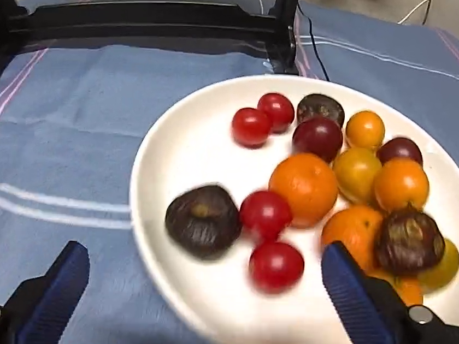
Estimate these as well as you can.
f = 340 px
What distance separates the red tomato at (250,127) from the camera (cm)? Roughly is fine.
About 25 centimeters.
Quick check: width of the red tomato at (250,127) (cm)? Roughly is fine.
About 3 centimeters.
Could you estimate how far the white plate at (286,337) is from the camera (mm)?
About 159 millimeters.
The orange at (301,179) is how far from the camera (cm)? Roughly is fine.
About 19 centimeters.
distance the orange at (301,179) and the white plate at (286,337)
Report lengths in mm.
About 92 millimeters.
